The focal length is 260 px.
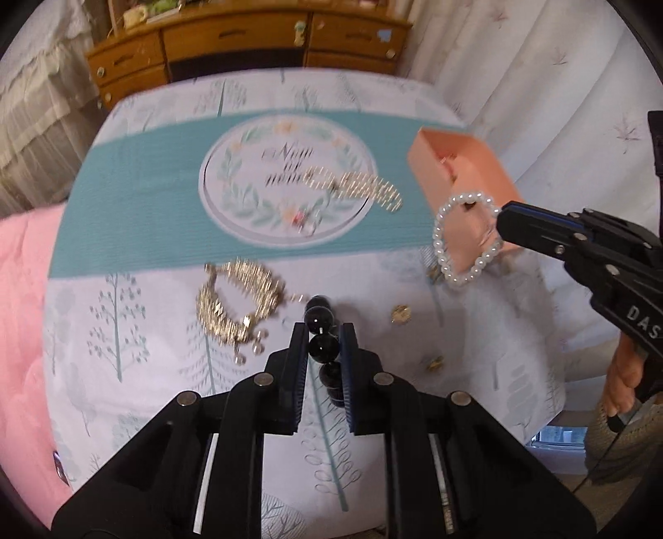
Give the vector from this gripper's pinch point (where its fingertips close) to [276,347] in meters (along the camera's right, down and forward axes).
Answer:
(-0.040, 0.037, 0.069)

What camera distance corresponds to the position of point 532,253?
27.8cm

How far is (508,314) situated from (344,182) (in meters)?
0.25

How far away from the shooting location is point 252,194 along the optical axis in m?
0.25

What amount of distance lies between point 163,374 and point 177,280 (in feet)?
0.29

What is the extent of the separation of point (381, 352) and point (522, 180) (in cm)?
45.5

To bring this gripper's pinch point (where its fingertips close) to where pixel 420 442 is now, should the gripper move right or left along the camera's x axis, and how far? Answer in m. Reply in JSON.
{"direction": "right", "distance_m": 0.024}

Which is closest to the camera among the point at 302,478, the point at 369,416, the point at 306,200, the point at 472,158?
the point at 369,416

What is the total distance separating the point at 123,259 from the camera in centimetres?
20.6

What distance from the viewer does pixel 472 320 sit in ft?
0.75

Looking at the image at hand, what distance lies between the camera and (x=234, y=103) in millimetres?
310

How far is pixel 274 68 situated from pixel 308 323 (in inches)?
36.91

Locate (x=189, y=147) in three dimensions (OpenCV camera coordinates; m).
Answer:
(-0.174, -0.145, 0.269)

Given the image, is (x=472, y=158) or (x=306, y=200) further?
(x=472, y=158)

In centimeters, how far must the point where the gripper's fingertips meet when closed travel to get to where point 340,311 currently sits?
8.9

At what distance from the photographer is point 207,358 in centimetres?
18.8

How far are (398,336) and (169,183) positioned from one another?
11.54 inches

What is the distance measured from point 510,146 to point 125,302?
0.72 m

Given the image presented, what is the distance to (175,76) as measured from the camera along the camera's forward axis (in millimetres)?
624

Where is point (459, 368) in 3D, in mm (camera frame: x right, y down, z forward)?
(132, 106, 209)

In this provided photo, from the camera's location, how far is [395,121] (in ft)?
1.09

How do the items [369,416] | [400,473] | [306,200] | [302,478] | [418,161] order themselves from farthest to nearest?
1. [418,161]
2. [306,200]
3. [302,478]
4. [369,416]
5. [400,473]

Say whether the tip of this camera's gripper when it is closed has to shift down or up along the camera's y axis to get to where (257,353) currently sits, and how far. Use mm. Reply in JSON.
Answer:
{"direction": "down", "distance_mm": 42}

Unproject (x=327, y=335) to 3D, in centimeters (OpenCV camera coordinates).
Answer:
(0.1, 3.5, 11.8)

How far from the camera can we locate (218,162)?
26.3 cm

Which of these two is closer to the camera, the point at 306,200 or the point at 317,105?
the point at 306,200
